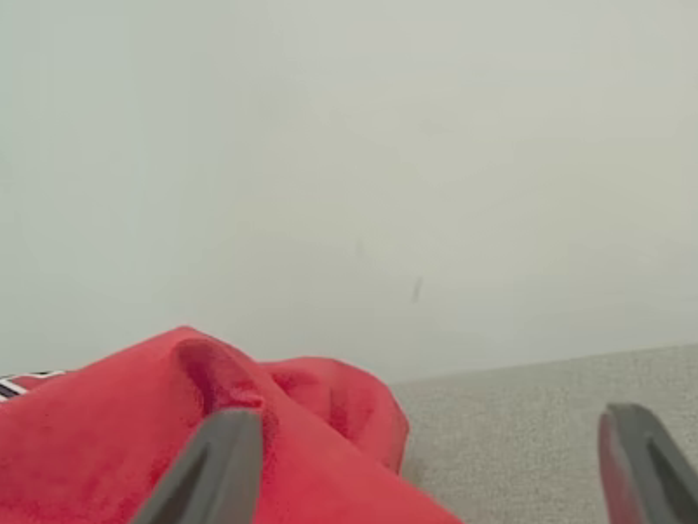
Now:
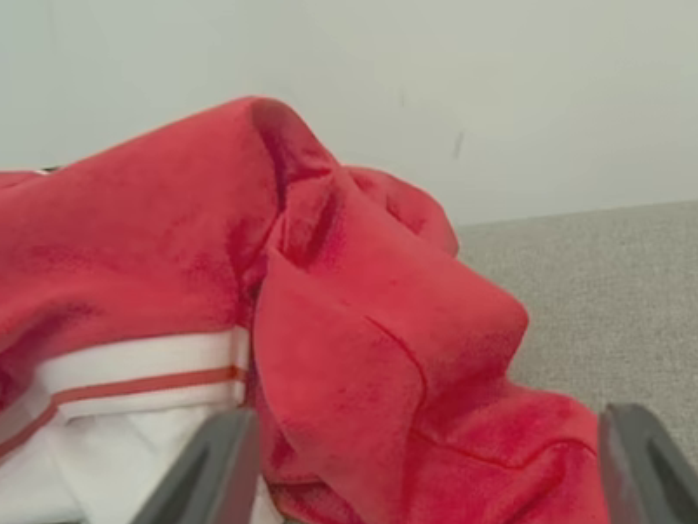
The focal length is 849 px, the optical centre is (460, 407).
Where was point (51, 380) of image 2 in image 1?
out of view
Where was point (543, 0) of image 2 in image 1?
[491, 156]
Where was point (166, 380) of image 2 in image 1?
out of view
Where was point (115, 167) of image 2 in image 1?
[38, 414]
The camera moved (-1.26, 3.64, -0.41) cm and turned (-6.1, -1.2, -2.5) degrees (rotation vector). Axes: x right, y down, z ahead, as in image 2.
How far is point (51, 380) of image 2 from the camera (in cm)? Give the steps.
Match in image 1: out of view, so can't triangulate
Estimated depth ≈ 23.4 cm
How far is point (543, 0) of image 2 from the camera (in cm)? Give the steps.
Match in image 1: (491, 156)
Lens distortion: small
With the camera's turn undone = (491, 156) rotated by (6.1, 1.2, 2.5) degrees = (524, 56)
Disparity in y = 56 - 0 = 56 px
Pixels from centre = 56 - 407 = -351 px
Depth = (focal length × move down - pixels from centre × move ahead) / disparity = (849 × 3.64 - (-351) × (-0.41)) / 56 = (3090.36 - 143.91) / 56 = 2946.45 / 56 = 52.6 cm
